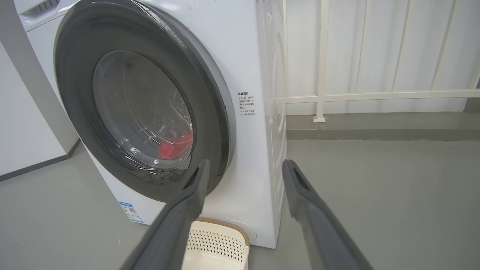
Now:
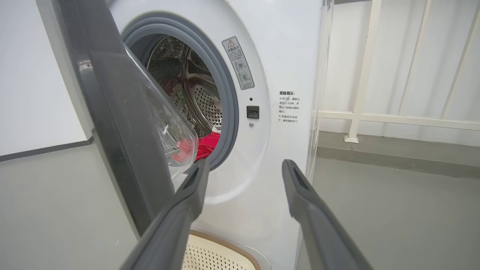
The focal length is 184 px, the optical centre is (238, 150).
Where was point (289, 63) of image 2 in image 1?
[241, 71]
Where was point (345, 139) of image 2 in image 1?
[314, 120]
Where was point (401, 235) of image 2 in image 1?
[363, 194]
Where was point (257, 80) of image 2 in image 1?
[220, 85]
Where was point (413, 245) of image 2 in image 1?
[373, 201]
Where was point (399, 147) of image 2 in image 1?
[361, 121]
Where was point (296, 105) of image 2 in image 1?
[251, 101]
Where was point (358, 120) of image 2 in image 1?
[322, 101]
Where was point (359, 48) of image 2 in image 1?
[316, 36]
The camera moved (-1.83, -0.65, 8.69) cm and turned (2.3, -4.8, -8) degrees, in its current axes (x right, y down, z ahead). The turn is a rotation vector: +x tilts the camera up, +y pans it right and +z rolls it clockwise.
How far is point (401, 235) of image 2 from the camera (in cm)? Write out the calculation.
Same point in image 1: (363, 194)
Lens distortion: too large to triangulate
Estimated depth: about 61.3 cm
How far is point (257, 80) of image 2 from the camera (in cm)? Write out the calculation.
Same point in image 1: (220, 85)
Lens distortion: small
Without the rotation = (220, 85) rotated by (-2.3, 4.8, 8) degrees = (244, 93)
Parallax in x = 244 - 257 = -13 px
Pixels from centre = 244 - 238 = 6 px
Depth = (focal length * move right - pixels from centre * move ahead) / parallax = (184 * (-1.83) - 6 * 8.69) / (-13) = (-336.72 - 52.14) / (-13) = -388.86 / (-13) = 29.9 cm
